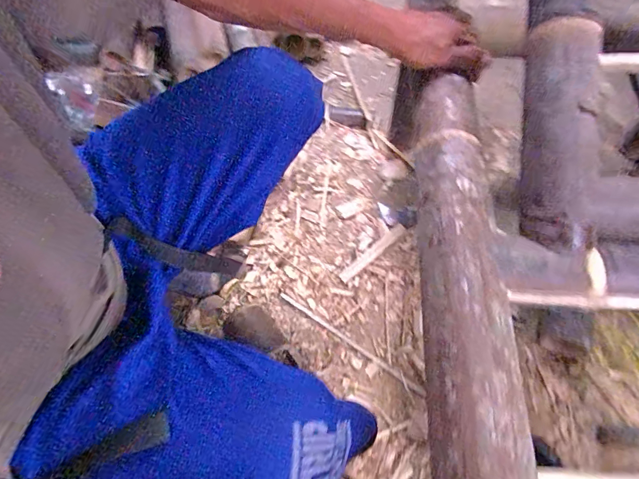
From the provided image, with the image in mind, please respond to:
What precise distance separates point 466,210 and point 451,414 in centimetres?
18.3

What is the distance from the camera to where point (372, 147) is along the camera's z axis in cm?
88.6

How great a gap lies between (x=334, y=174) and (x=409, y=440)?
1.778ft

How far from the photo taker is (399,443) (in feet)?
1.935

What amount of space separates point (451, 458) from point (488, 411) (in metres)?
0.044

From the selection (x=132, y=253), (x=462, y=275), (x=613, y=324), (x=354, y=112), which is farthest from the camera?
(x=354, y=112)

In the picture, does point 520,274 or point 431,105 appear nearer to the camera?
point 520,274

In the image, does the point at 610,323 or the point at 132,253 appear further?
the point at 610,323

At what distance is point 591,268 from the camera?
1.111 ft

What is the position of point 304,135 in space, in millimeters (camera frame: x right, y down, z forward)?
(-17, -119, 435)

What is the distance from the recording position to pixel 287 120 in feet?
1.403

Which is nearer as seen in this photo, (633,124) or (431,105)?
(431,105)

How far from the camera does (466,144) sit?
16.01 inches

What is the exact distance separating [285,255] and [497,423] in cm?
54.4

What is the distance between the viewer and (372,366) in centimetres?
65.7

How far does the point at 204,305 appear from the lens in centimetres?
71.4

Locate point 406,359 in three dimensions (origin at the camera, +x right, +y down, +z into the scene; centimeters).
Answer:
(14.9, 20.5, 65.0)

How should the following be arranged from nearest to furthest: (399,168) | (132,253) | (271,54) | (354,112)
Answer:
(271,54) → (132,253) → (399,168) → (354,112)

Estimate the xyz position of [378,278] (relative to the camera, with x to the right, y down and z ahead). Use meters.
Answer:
(0.113, 0.074, 0.729)

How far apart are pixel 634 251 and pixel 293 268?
1.734 ft

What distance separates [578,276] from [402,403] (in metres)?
0.386

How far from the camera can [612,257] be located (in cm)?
34.9

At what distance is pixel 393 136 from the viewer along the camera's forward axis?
2.856 ft
